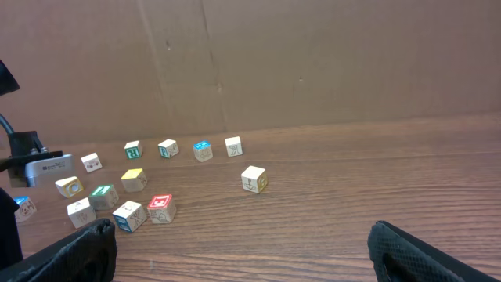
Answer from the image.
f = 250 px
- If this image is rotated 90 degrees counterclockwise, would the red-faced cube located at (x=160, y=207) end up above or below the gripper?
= below
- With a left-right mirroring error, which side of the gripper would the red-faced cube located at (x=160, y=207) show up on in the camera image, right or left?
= right
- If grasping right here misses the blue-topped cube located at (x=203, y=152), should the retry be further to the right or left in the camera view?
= left
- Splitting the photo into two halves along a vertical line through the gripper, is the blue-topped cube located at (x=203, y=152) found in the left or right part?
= left
